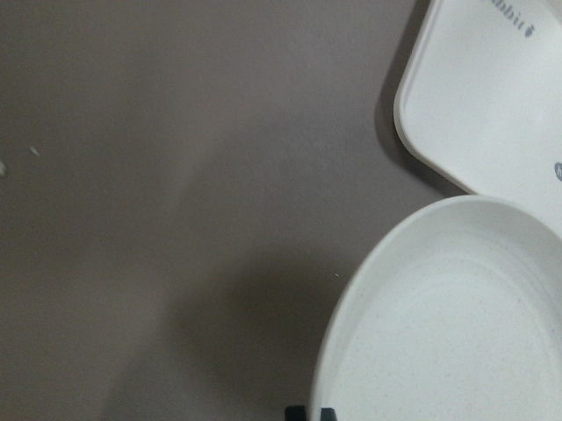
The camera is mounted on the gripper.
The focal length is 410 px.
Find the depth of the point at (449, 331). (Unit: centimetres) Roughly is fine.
Its depth is about 19 cm.
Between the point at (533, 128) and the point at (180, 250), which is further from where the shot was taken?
I think the point at (533, 128).
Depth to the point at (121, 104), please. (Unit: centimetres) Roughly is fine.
I'd estimate 20 cm.
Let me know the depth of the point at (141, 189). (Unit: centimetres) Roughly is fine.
I'd estimate 21 cm.
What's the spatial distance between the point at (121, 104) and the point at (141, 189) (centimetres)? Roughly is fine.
~4 cm
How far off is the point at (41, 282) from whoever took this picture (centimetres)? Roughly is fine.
Looks like 19 cm.
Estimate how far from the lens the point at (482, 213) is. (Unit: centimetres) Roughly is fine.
The camera is 19 cm from the point at (482, 213).
